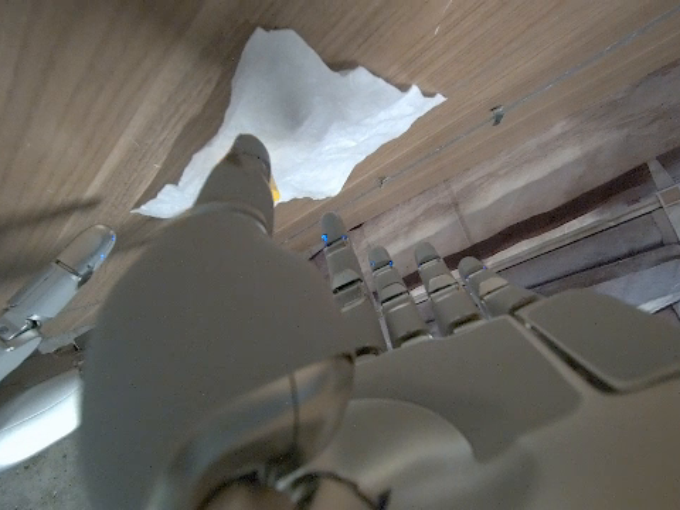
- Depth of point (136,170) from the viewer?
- Its depth is about 20.5 cm.
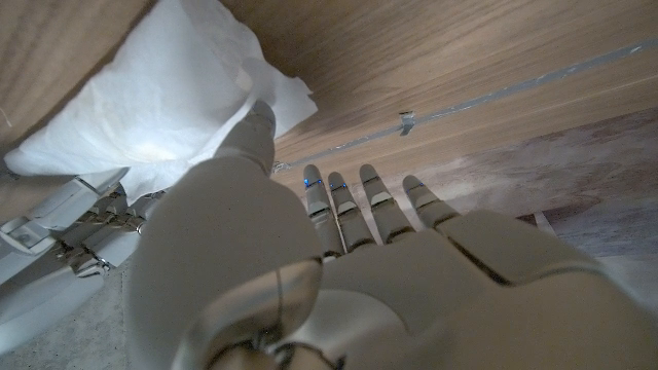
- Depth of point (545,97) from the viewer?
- Its depth is about 23.8 cm.
